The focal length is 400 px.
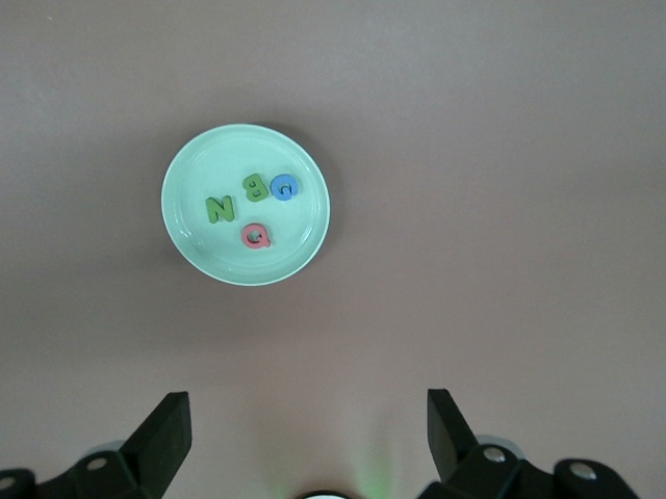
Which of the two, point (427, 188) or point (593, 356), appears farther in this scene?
point (593, 356)

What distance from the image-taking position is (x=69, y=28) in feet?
1.40

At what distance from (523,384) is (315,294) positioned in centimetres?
36.0

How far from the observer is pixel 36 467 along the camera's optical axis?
0.64 metres

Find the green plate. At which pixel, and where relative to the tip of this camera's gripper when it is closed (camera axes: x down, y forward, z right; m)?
(203, 167), offset (-0.159, 0.315, -0.147)

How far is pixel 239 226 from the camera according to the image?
20.02 inches

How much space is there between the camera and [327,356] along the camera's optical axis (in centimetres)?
58.7

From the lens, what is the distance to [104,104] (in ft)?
1.49

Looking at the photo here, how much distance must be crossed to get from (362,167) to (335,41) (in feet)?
0.47

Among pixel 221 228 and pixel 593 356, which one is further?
pixel 593 356

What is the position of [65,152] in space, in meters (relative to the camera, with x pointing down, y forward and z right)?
(-0.117, 0.470, -0.319)

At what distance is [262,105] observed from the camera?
0.46 m

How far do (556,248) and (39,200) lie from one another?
667mm

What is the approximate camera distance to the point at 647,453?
2.255 feet

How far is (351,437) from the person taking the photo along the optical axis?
64.6cm

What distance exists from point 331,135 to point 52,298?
430mm

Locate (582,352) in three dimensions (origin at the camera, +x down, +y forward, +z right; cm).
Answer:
(15.5, 60.6, 37.5)

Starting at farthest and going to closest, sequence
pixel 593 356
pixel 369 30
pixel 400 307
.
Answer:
pixel 593 356 → pixel 400 307 → pixel 369 30
